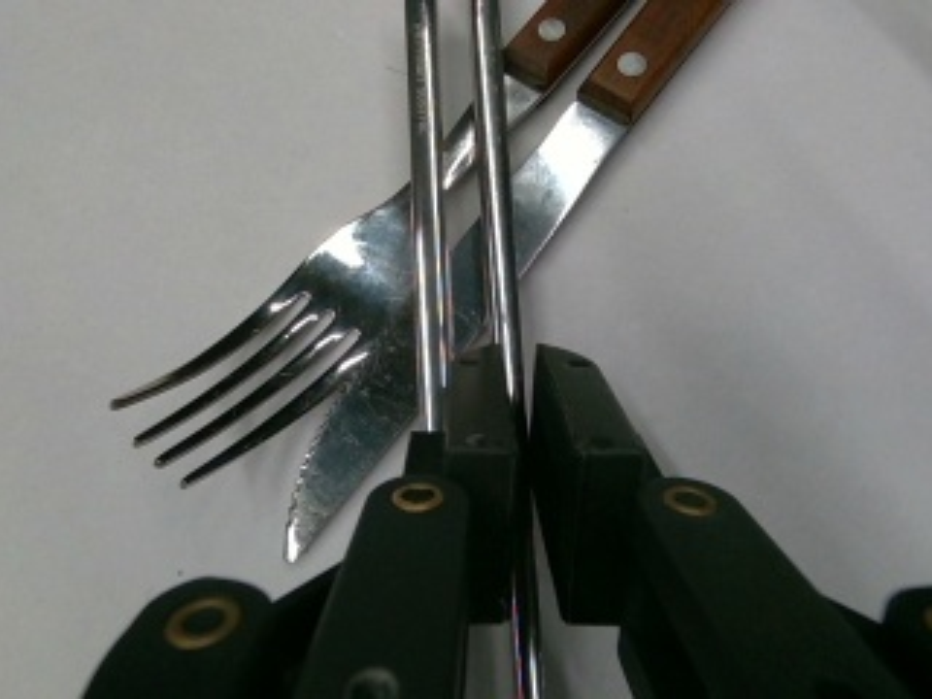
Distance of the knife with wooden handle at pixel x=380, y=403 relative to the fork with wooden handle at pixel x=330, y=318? About 0.8 inches, straight-line.
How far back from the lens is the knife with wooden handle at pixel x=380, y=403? Maybe 4.6 inches.
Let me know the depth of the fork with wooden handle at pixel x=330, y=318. The fork with wooden handle at pixel x=330, y=318 sits about 4.8 inches away.
